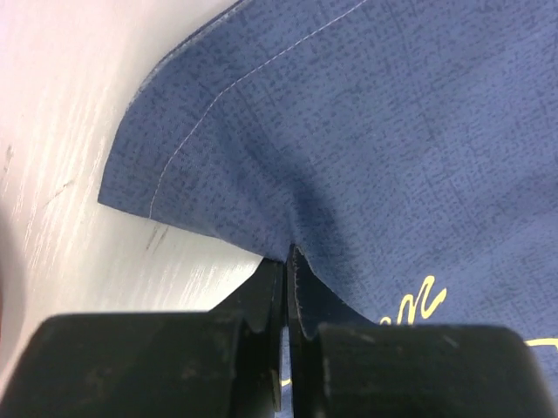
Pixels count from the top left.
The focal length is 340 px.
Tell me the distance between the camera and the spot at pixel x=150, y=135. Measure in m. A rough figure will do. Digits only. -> 0.12
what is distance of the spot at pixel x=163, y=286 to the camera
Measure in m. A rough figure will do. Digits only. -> 0.14
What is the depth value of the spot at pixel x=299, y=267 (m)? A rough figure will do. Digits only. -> 0.11
